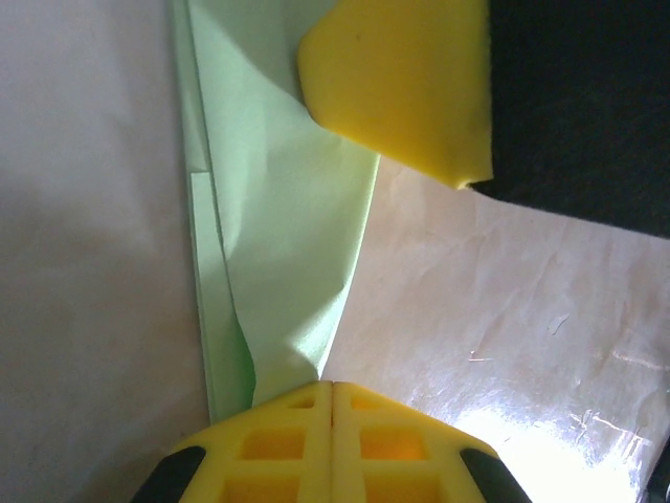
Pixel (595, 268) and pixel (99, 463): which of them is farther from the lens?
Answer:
Pixel (595, 268)
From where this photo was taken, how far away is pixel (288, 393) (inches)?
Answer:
About 3.3 inches
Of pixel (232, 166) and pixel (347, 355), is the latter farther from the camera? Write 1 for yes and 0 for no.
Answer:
1
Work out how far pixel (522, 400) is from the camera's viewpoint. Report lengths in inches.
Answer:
About 6.1 inches
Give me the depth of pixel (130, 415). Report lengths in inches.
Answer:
About 2.7 inches
